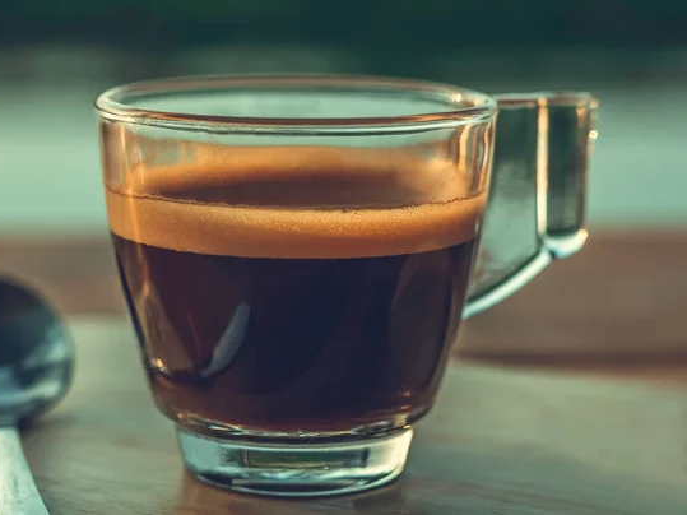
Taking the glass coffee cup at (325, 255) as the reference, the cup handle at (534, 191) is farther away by 4.1 centimetres.
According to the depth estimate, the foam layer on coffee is 27.1 centimetres from the camera.
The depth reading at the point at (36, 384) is 33.2 centimetres.
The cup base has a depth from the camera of 28.3 centimetres.
